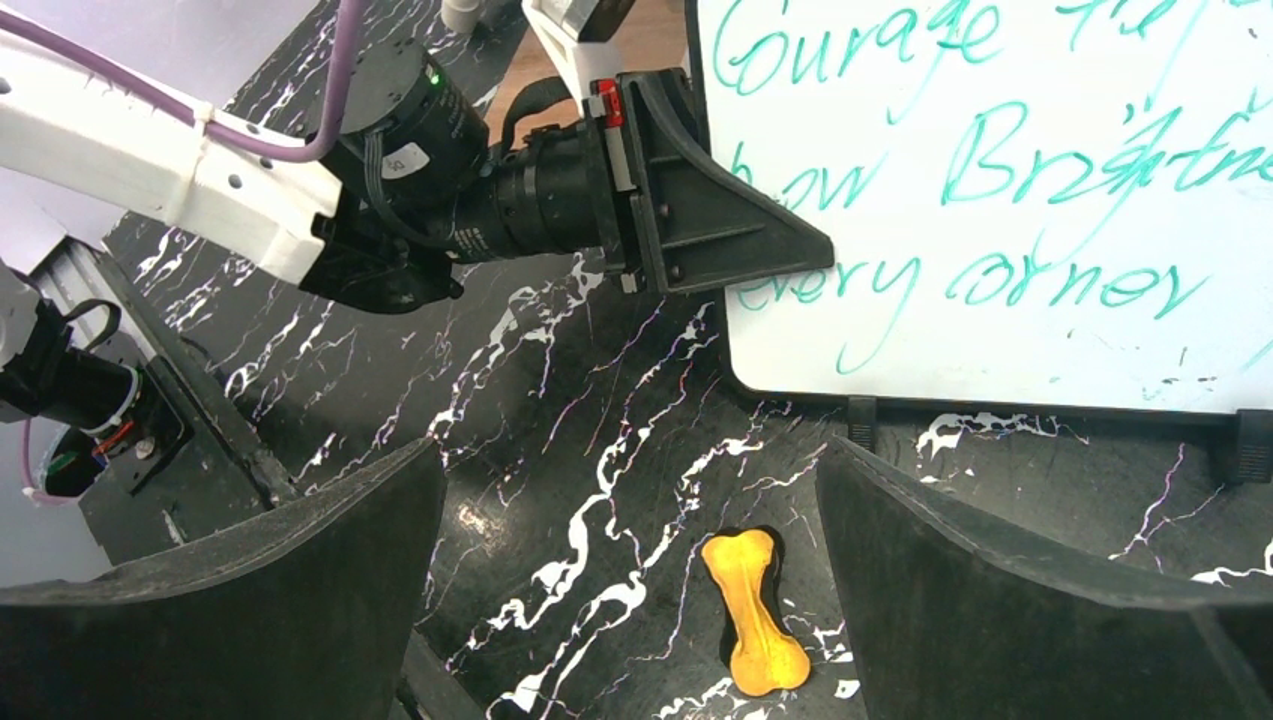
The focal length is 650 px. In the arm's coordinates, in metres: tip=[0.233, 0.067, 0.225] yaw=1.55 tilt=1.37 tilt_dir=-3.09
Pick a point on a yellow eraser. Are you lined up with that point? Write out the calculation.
Yellow eraser: pixel (766, 659)
Spot straight below the gripper: (759, 580)
Gap right in the picture: about 0.000 m
Gap up in the picture: about -0.035 m
Picture right, in the arm's axes = (cos(yaw), sin(yaw)) = (cos(1.55), sin(1.55)) = (0.021, 1.000)
Picture up, in the arm's axes = (-sin(yaw), cos(yaw)) = (-1.000, 0.021)
Move = gap right * picture right + gap up * picture up = 0.000 * (0.021, 1.000) + (-0.035) * (-1.000, 0.021) = (0.035, -0.001) m
Target = tip + move = (0.233, 0.067) + (0.035, -0.001) = (0.268, 0.066) m
Length of the move = sqrt(0.035^2 + (-0.001)^2) = 0.035 m
Lined up (within 0.02 m)? 0.035 >= 0.02, so no
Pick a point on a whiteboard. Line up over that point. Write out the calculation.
Whiteboard: pixel (1018, 153)
Spot straight below the gripper: (759, 580)
Gap right in the picture: about 0.136 m
Gap up in the picture: about 0.140 m
Picture right, in the arm's axes = (cos(yaw), sin(yaw)) = (cos(1.55), sin(1.55)) = (0.021, 1.000)
Picture up, in the arm's axes = (-sin(yaw), cos(yaw)) = (-1.000, 0.021)
Move = gap right * picture right + gap up * picture up = 0.136 * (0.021, 1.000) + 0.140 * (-1.000, 0.021) = (-0.137, 0.139) m
Target = tip + move = (0.233, 0.067) + (-0.137, 0.139) = (0.096, 0.206) m
Length of the move = sqrt((-0.137)^2 + 0.139^2) = 0.195 m
Already lined up (within 0.02 m)? 0.195 >= 0.02, so no
